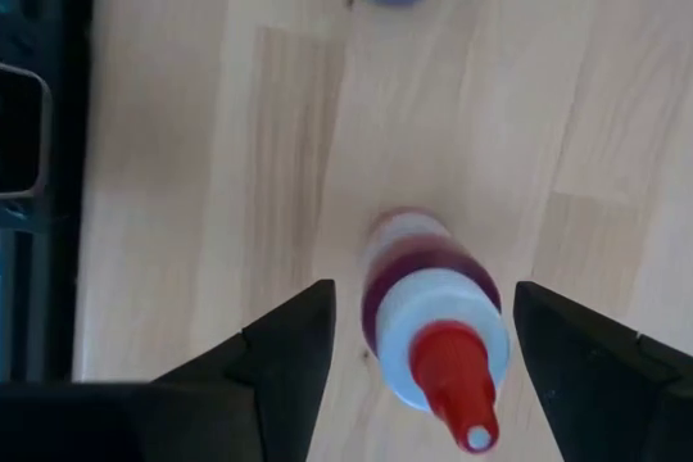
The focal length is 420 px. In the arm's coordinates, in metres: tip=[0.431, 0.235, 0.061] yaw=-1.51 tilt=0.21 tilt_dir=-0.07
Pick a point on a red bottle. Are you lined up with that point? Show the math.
Red bottle: pixel (434, 320)
Going straight down, the gripper lands at: (431, 300)
Offset right in the picture: about -0.003 m
Offset up in the picture: about 0.005 m (as if seen from straight overhead; perspective puts the point's pixel below the landing spot)
Picture right, in the arm's axes = (cos(yaw), sin(yaw)) = (cos(-1.51), sin(-1.51)) = (0.061, -0.998)
Picture up, in the arm's axes = (-sin(yaw), cos(yaw)) = (0.998, 0.061)
Move = offset right * picture right + offset up * picture up = -0.003 * (0.061, -0.998) + 0.005 * (0.998, 0.061) = (0.005, 0.003) m
Goal = tip + move = (0.431, 0.235) + (0.005, 0.003) = (0.436, 0.238) m
Distance to move = sqrt(0.005^2 + 0.003^2) = 0.006 m
Lined up (within 0.02 m)? 0.006 < 0.02, so yes
